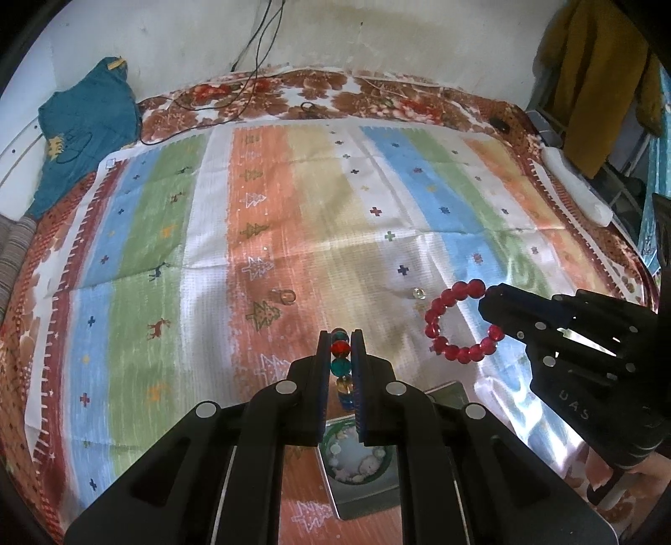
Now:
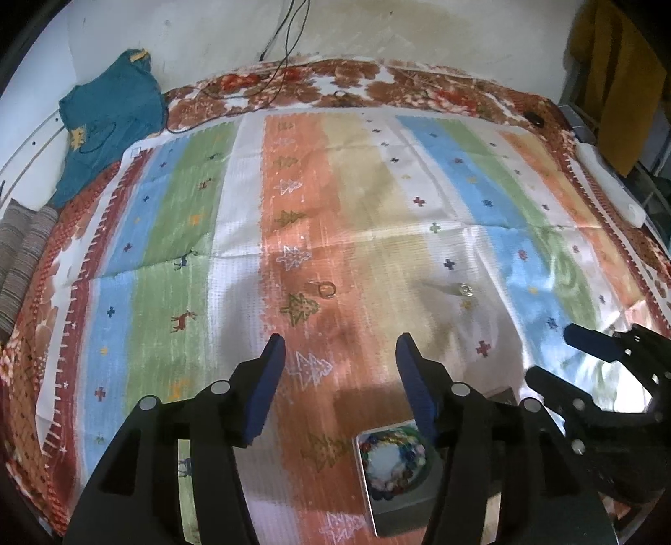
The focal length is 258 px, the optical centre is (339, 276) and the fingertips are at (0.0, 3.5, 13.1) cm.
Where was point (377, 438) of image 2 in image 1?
[336, 432]
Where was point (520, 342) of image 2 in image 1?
[474, 341]
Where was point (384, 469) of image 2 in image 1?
[349, 462]
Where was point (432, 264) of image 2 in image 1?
[387, 271]
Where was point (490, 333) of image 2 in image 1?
[443, 333]
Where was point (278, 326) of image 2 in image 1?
[244, 332]
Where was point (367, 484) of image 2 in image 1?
[328, 475]
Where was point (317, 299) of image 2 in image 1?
[278, 306]
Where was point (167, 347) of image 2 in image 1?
[145, 354]
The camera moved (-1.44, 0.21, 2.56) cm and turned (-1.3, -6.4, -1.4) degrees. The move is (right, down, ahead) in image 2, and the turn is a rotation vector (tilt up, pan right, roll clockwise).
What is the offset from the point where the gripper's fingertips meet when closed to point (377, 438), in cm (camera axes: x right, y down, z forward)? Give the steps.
Match in image 1: (336, 432)
Lens distortion: too large to triangulate
Estimated depth ~ 20.0 cm
Right of the camera ~ 3.4 cm
Down from the camera ~ 14.8 cm
Offset = (right, down, depth) - fingertips = (3.4, 14.8, 20.0) - (0.0, 3.5, 13.1) = (3.4, 11.3, 6.9) cm
Between the fingers? no
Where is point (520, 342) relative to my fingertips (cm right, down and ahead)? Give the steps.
Match in image 1: (474, 341)
Lens distortion: too large to triangulate
Estimated depth ~ 24.7 cm
Right of the camera ~ 21.7 cm
Down from the camera ~ 7.9 cm
Offset = (right, down, depth) - fingertips = (21.7, 7.9, 24.7) - (0.0, 3.5, 13.1) = (21.7, 4.4, 11.6) cm
Between the fingers? no
